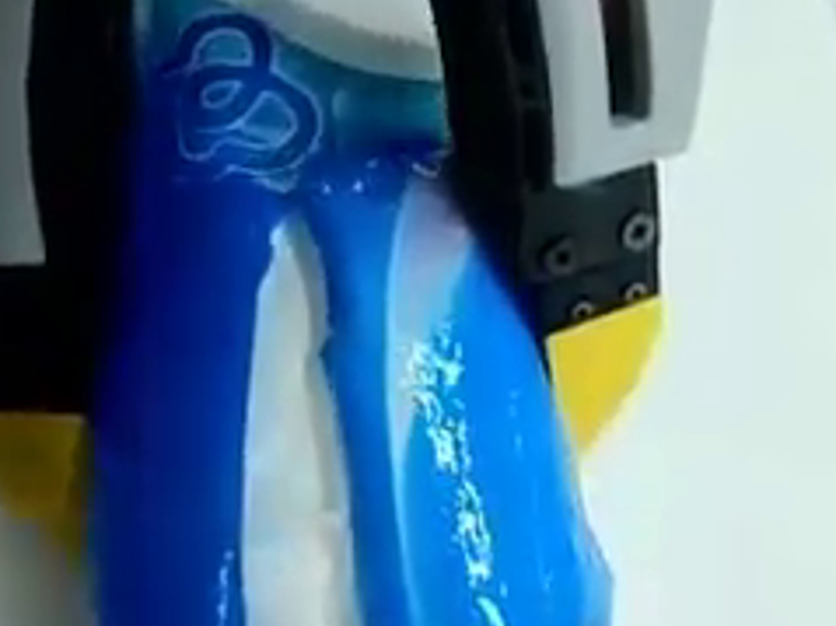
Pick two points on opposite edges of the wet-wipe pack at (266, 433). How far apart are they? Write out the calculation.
True size ~ 5.9 cm
Edges: (96, 452), (555, 403)
Apparent size = sqrt((555 - 96)**2 + (452 - 403)**2) = 462 px
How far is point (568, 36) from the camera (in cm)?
7.6
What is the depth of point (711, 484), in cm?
18.4
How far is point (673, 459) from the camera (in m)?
0.184
